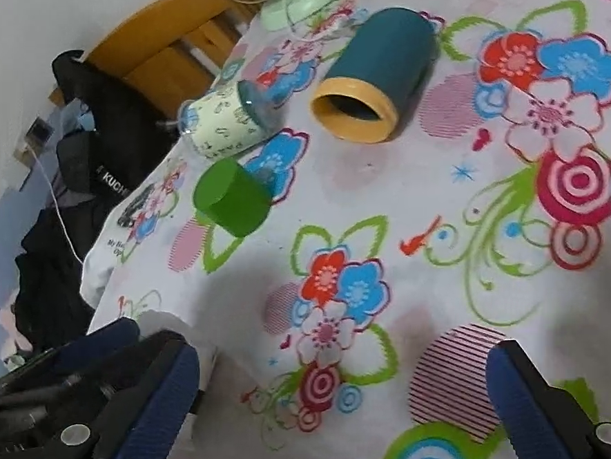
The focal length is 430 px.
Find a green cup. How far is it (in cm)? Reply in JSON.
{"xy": [231, 195], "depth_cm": 32.2}
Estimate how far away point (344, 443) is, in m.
0.211
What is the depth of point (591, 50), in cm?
24.5
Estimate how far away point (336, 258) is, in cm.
28.1
